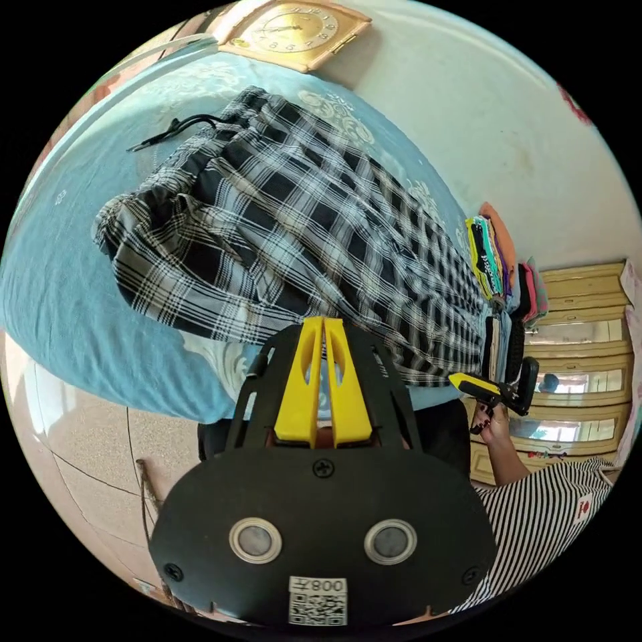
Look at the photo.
Which is nearest the camera out of the surface at column 377, row 239 and the surface at column 368, row 436? Format: JSON
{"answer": "surface at column 368, row 436"}

How far into the scene is the surface at column 423, row 472, counting from the camera (millimeters)? Format: JSON
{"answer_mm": 43}

What depth would a depth sensor at the camera report for the surface at column 394, row 323 (millimeters)? Format: JSON
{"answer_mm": 346}

I'd like the distance from the camera to the surface at column 362, row 194. Give it in millimeters. Format: JSON
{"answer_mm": 325}

